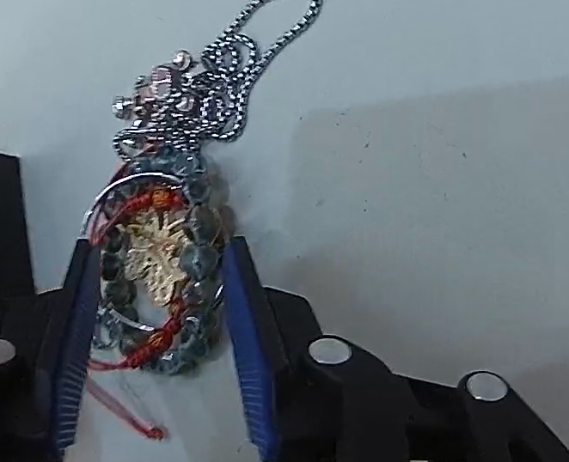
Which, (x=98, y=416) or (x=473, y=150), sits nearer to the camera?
(x=473, y=150)

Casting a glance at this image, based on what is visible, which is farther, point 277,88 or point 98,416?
point 98,416

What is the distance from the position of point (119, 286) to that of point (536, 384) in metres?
0.131

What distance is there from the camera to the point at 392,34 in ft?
0.439

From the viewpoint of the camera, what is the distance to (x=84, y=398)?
186mm

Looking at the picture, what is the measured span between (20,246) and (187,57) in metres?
0.109

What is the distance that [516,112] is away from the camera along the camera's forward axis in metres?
0.118

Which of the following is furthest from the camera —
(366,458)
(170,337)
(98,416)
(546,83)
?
(98,416)

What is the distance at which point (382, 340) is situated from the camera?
13.4 cm

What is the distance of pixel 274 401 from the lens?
80 millimetres

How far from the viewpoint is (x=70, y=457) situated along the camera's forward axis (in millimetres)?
188

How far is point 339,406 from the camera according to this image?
0.077m

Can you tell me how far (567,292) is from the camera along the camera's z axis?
0.111 metres

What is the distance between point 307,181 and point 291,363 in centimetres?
7.0

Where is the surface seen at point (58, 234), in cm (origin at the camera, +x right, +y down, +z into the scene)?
(-8.9, 0.3, 19.8)

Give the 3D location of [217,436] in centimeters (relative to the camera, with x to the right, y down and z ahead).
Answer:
(-1.7, 6.5, 15.6)

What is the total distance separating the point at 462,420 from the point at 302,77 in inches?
4.11

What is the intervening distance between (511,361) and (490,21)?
0.269ft

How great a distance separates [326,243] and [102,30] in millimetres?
128

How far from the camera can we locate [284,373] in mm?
84

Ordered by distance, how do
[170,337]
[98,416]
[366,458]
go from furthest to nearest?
[98,416] > [170,337] > [366,458]

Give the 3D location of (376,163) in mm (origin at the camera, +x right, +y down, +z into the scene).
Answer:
(24, -17, 136)

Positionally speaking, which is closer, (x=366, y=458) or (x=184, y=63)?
(x=366, y=458)
